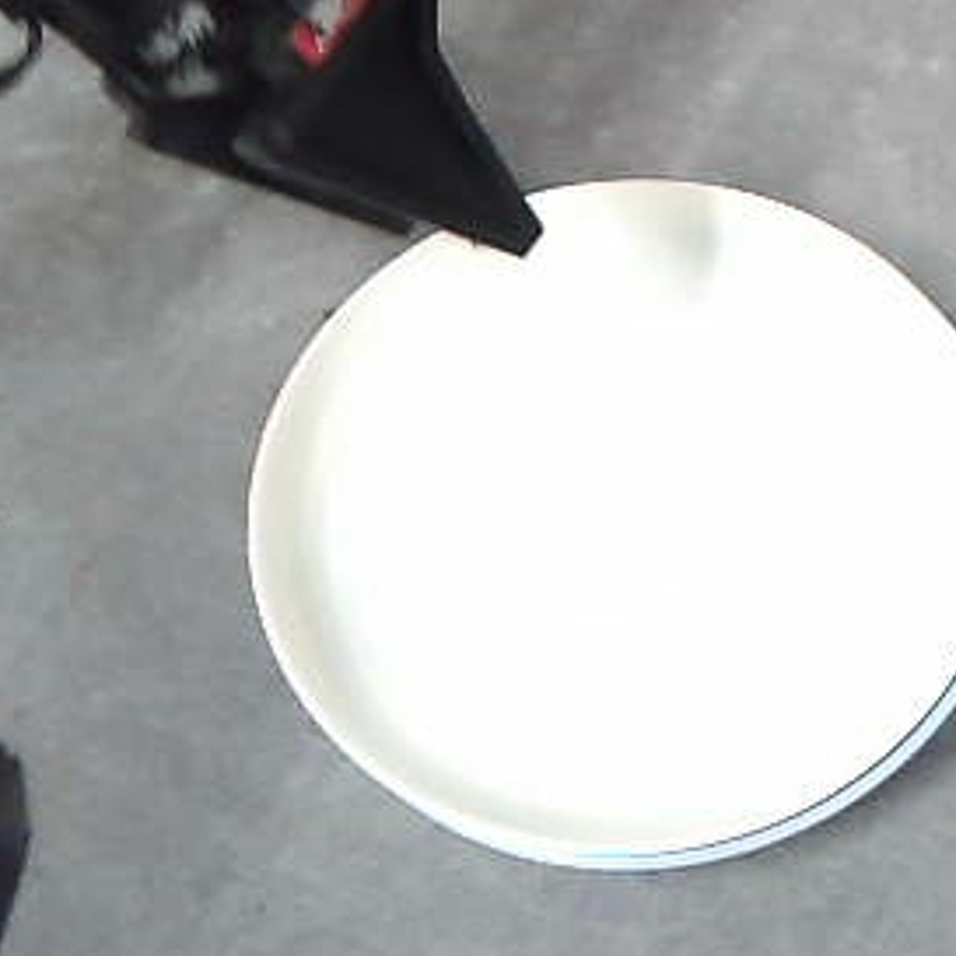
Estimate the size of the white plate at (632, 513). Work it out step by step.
Actual size: about 20.0 cm
Opposite edges: (378, 779), (890, 266)
Size in pixels = sqrt((890 - 378)^2 + (779 - 266)^2) = 725 px
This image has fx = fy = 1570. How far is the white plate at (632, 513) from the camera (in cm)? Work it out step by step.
Distance = focal length * actual size / size in pixels = 1570 * 20.0 / 725 = 43.3 cm
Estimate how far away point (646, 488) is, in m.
0.455
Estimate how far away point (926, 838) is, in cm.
39.0
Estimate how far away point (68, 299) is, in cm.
53.5
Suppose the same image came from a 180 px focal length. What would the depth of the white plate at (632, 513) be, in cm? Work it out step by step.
Distance = focal length * actual size / size in pixels = 180 * 20.0 / 725 = 5.0 cm
